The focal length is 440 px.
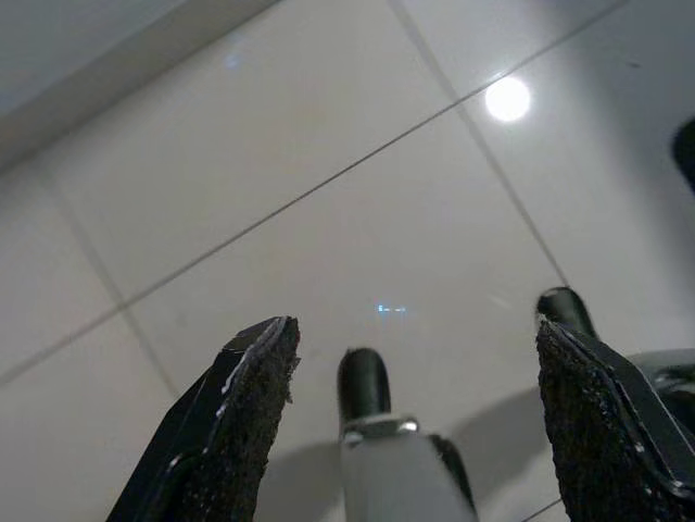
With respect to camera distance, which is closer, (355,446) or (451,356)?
(355,446)

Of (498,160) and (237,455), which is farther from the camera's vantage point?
(498,160)

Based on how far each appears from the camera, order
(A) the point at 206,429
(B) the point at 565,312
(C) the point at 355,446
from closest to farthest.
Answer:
1. (A) the point at 206,429
2. (C) the point at 355,446
3. (B) the point at 565,312

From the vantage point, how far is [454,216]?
2.147 ft

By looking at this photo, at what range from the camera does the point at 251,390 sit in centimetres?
8.5

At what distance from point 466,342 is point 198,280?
408mm

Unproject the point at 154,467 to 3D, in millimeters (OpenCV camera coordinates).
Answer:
(-30, 31, 66)

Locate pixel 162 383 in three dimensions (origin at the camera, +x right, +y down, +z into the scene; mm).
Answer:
(-279, 181, 646)

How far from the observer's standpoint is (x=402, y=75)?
0.668 meters

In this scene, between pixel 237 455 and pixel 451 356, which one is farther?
pixel 451 356

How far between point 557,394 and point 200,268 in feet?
2.078

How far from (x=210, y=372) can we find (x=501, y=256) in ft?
2.023

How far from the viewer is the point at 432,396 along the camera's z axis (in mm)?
640

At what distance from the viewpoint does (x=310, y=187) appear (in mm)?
664

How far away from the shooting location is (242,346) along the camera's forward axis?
0.305ft

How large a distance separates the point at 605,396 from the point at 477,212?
60.1 cm

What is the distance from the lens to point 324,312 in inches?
25.57

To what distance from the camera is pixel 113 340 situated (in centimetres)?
66.0

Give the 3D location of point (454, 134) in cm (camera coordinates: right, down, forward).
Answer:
(15.4, -18.9, 66.2)

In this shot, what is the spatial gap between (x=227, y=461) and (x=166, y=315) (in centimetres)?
63.8

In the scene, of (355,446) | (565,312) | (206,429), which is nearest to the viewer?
(206,429)

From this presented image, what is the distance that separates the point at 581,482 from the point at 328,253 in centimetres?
58.0

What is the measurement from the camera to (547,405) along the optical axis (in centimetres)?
10.1
